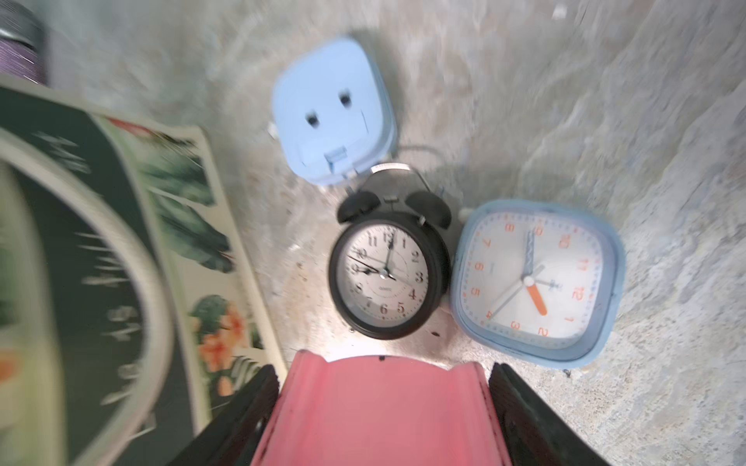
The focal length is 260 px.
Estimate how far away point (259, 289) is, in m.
0.26
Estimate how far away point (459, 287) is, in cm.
18.6
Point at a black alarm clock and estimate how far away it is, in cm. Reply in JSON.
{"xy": [389, 261], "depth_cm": 18.6}
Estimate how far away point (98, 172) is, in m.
0.17
